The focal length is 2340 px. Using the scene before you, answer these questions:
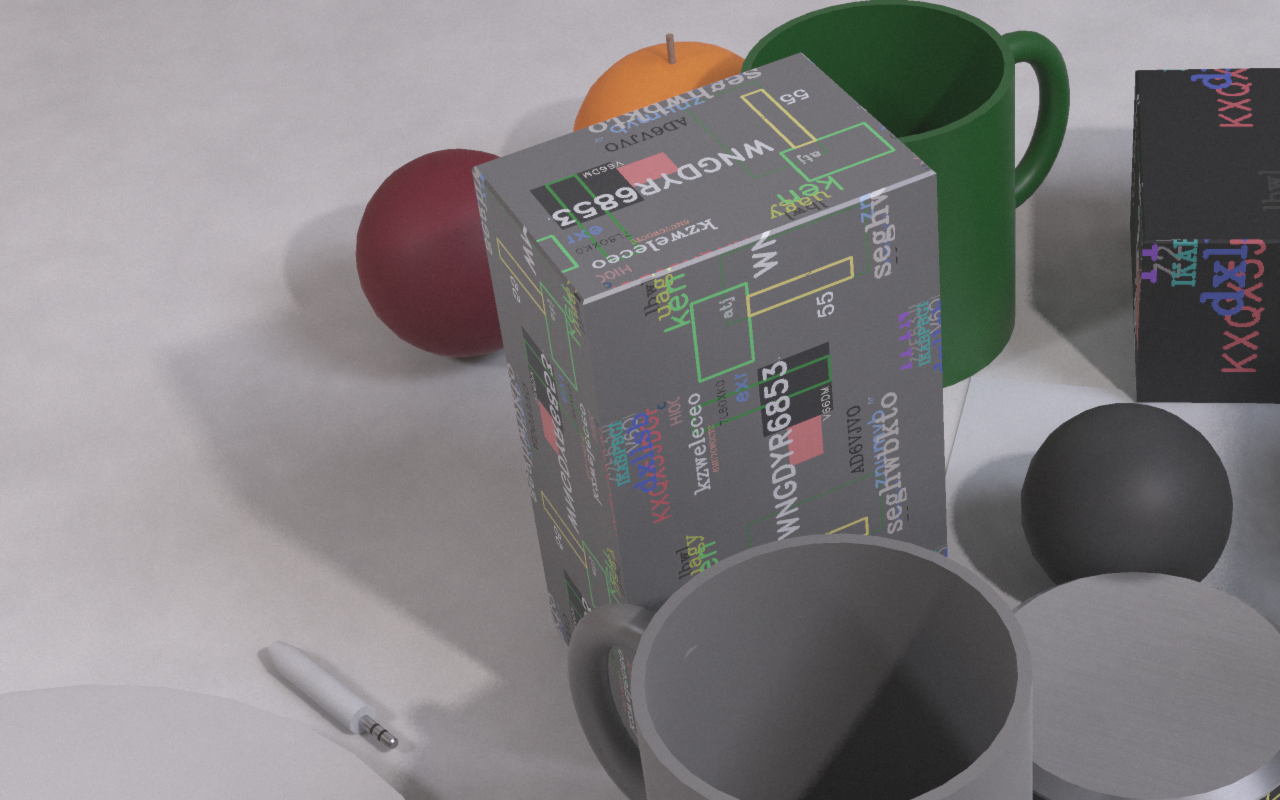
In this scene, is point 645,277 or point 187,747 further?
point 187,747

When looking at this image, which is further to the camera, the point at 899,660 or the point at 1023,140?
the point at 1023,140

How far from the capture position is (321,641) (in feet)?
2.21

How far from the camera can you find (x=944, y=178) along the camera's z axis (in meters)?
0.68

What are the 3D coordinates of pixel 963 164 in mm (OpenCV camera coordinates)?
(94, -69, 683)

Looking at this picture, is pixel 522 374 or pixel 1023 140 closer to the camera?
pixel 522 374

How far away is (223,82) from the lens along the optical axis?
0.92 m

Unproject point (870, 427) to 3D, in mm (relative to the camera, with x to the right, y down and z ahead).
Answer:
(57, 7, 582)

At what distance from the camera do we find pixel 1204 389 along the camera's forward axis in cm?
70.7

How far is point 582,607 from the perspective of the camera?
2.050 ft

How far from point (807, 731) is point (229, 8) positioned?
0.51 meters

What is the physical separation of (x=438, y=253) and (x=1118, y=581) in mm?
238

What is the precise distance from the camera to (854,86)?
2.460ft

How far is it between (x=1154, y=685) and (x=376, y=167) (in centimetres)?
39.4

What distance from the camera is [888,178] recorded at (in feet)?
1.78

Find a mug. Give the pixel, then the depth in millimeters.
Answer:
(814, 680), 559 millimeters

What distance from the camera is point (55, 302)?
2.681 feet

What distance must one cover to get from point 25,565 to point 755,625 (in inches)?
10.73
